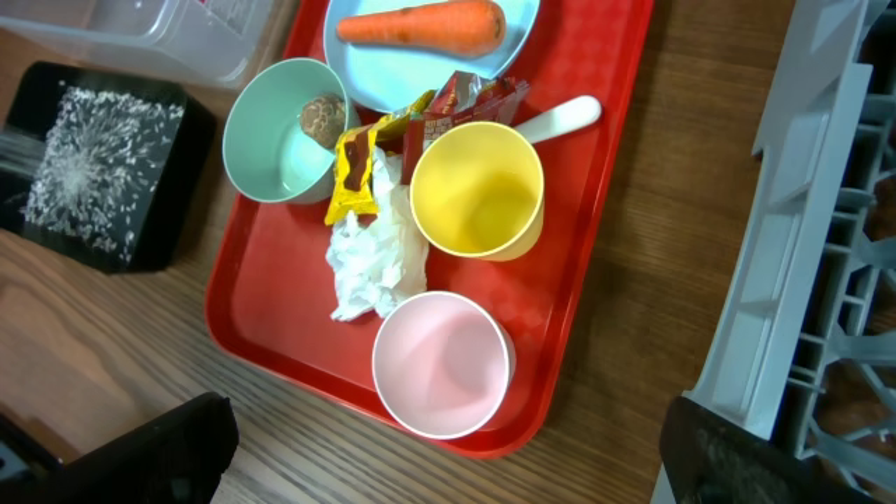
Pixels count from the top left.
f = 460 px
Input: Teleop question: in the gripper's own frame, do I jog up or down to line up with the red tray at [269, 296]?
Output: down
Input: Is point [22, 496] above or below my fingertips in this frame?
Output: Below
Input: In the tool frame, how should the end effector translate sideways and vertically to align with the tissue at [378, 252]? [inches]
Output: left by 1.7, down by 2.1
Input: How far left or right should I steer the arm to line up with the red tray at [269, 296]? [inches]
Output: left by 5.9
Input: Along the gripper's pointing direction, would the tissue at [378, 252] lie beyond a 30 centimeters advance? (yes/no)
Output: No
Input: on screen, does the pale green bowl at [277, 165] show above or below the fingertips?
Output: Above
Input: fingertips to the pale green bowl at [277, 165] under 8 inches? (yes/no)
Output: No
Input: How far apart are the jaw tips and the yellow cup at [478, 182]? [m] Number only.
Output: 0.225
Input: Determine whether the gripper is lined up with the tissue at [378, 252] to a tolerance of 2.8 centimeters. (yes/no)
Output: No
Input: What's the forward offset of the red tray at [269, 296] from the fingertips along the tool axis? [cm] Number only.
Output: 26.2
